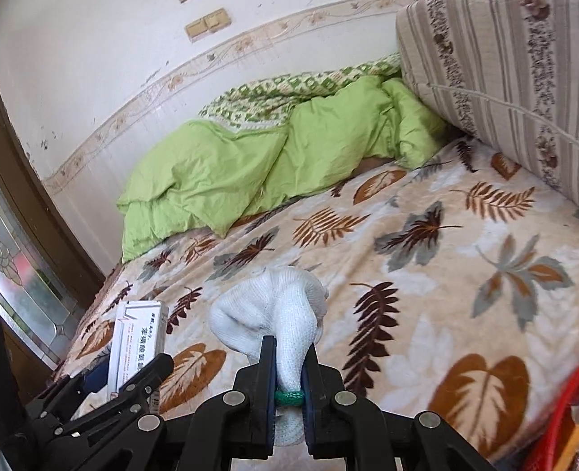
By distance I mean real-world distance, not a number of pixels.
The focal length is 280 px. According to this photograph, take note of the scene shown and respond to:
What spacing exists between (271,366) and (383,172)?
659 mm

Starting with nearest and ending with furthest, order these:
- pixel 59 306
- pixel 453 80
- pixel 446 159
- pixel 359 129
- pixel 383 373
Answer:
pixel 383 373, pixel 453 80, pixel 446 159, pixel 359 129, pixel 59 306

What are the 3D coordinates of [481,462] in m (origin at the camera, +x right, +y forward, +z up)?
(0.050, 0.039, -0.055)

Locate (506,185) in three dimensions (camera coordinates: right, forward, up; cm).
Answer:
(41.9, 40.9, 11.4)

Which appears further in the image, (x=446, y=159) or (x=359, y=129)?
(x=359, y=129)

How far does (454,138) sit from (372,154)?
26.2 centimetres

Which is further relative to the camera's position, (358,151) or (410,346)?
(358,151)

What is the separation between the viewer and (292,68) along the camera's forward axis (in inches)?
35.72

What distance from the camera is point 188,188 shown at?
29.06 inches

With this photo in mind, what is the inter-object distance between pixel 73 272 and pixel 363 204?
1.256 metres

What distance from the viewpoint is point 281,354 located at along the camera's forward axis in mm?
95

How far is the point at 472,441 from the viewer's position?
14.7 cm

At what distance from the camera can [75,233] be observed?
3.483 ft

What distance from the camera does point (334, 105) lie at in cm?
71.7

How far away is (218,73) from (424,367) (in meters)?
1.086

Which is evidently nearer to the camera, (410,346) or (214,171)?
(410,346)

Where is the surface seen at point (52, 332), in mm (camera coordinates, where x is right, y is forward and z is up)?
(-970, 760, -355)

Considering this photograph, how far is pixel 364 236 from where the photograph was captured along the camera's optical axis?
43.9cm

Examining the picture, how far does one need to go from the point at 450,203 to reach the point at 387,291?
233mm

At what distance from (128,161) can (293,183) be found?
0.780 m

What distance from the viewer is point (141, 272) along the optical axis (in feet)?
2.468

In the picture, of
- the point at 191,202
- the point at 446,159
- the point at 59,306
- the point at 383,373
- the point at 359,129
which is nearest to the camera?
the point at 383,373

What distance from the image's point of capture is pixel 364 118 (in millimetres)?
670
